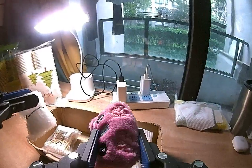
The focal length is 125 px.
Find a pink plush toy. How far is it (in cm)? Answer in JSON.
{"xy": [119, 129], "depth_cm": 10.5}
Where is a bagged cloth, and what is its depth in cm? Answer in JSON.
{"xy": [198, 115], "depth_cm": 29.9}
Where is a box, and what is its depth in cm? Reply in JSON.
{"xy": [151, 127], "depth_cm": 24.2}
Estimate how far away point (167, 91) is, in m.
0.55
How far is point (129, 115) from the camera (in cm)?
12.2
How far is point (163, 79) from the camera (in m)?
0.53
